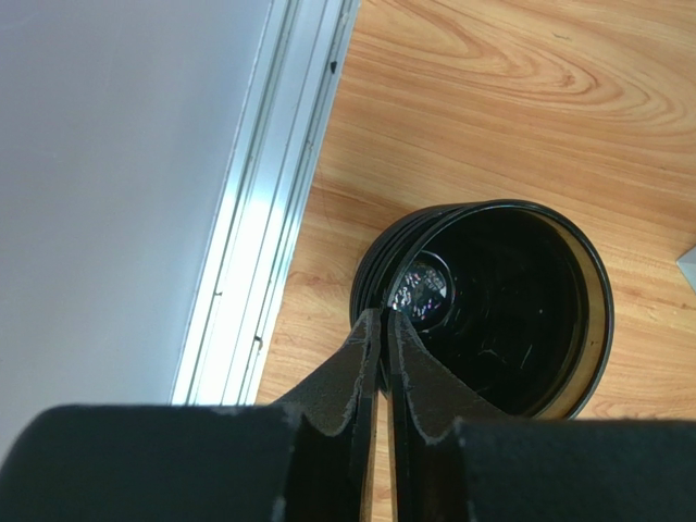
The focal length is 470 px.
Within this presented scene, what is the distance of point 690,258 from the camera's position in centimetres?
28.9

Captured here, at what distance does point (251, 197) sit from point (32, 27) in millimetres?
210

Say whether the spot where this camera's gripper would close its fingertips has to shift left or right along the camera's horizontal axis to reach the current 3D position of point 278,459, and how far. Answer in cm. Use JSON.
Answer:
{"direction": "left", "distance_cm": 1.6}

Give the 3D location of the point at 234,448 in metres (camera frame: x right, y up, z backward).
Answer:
(-0.008, -0.013, -0.032)

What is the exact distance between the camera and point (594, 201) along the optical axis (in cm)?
29.4

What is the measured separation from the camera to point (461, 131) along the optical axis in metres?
0.290

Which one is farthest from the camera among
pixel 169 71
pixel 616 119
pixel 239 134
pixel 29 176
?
pixel 239 134

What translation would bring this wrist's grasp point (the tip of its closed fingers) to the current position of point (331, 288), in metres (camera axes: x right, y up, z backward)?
(-0.021, 0.002, -0.148)

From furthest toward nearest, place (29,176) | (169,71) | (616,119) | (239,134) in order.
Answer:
1. (239,134)
2. (616,119)
3. (169,71)
4. (29,176)

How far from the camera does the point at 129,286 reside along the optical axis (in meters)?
0.234

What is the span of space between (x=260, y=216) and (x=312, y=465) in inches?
12.04

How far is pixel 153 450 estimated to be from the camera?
0.032m

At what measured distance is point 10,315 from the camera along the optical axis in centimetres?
15.3

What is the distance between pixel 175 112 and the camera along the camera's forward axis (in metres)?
0.232

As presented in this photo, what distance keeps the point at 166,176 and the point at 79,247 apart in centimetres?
7.3

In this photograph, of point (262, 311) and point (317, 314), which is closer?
point (317, 314)

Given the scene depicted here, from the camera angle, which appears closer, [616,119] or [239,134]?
[616,119]

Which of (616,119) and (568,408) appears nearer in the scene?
(568,408)

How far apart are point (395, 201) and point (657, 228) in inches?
6.96

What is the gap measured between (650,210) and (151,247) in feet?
1.001

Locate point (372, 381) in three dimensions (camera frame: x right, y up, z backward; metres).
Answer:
(0.005, -0.024, -0.093)

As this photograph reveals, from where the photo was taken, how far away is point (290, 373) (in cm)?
30.1

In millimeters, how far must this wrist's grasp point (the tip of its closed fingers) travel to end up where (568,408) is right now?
75

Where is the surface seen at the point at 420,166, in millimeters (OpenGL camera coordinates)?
(46, 59, -292)

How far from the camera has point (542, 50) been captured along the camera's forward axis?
0.942 ft

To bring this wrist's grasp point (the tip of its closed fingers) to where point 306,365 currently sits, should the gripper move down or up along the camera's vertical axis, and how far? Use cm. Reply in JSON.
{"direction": "down", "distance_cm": 4.7}

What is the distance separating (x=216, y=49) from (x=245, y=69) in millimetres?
59
